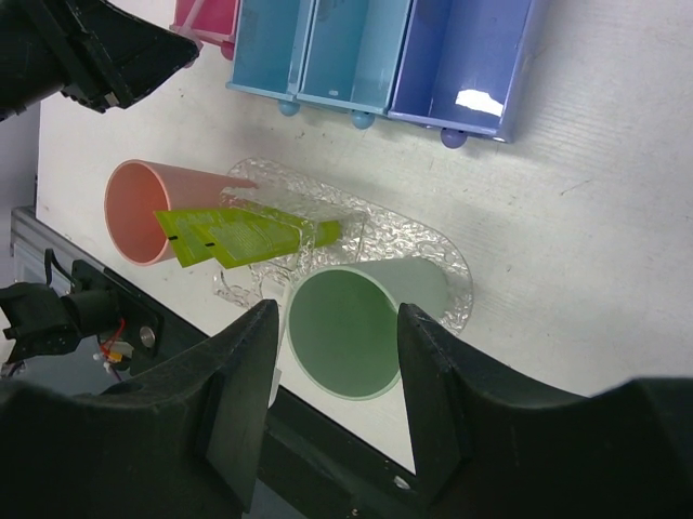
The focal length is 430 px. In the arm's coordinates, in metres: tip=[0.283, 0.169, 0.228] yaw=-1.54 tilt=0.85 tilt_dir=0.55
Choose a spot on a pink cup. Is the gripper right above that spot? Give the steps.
Pink cup: at (143, 188)
Where the gripper would land: (479, 244)
Error right in the picture ~ -0.278 m
Error up in the picture ~ 0.045 m
Picture right, in the arm's axes = (cos(yaw), sin(yaw)) = (cos(-1.54), sin(-1.54)) = (0.031, -1.000)
Picture up, in the arm's axes = (-sin(yaw), cos(yaw)) = (1.000, 0.031)
Move = error right * picture right + error up * picture up = -0.278 * (0.031, -1.000) + 0.045 * (1.000, 0.031) = (0.036, 0.279) m
Target = tip + move = (0.283, 0.169) + (0.036, 0.279) = (0.319, 0.448) m
Distance to move = sqrt(0.036**2 + 0.279**2) = 0.281 m
Lined up (within 0.02 m)? 0.281 >= 0.02, so no
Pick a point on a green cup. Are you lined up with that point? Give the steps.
Green cup: at (342, 307)
Where the gripper would land: (479, 244)
Error right in the picture ~ -0.082 m
Error up in the picture ~ -0.044 m
Picture right, in the arm's axes = (cos(yaw), sin(yaw)) = (cos(-1.54), sin(-1.54)) = (0.031, -1.000)
Picture up, in the arm's axes = (-sin(yaw), cos(yaw)) = (1.000, 0.031)
Move = error right * picture right + error up * picture up = -0.082 * (0.031, -1.000) + (-0.044) * (1.000, 0.031) = (-0.047, 0.081) m
Target = tip + move = (0.283, 0.169) + (-0.047, 0.081) = (0.236, 0.250) m
Distance to move = sqrt((-0.047)**2 + 0.081**2) = 0.094 m
Lined up (within 0.02 m)? 0.094 >= 0.02, so no
